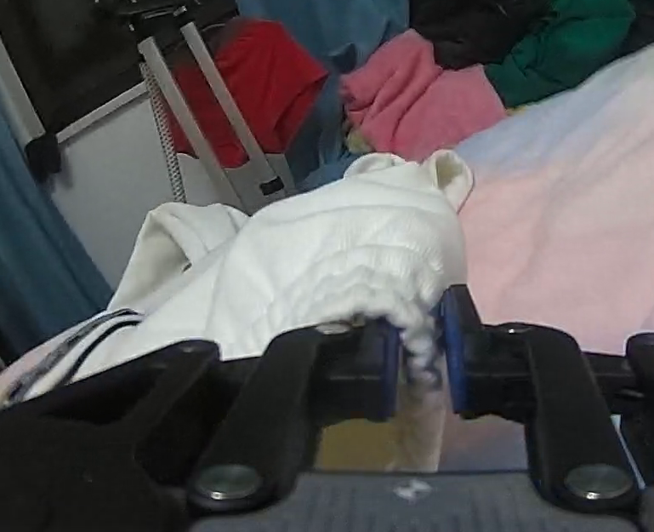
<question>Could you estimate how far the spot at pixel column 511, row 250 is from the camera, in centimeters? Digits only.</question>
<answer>45.0</answer>
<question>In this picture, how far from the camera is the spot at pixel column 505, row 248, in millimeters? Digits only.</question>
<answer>456</answer>
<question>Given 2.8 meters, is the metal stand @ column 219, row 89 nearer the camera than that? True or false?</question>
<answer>True</answer>
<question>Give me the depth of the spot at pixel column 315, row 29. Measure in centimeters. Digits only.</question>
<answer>152.0</answer>
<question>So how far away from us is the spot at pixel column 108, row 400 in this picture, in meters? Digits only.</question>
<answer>0.082</answer>
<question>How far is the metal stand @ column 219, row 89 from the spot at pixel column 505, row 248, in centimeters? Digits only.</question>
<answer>98.3</answer>
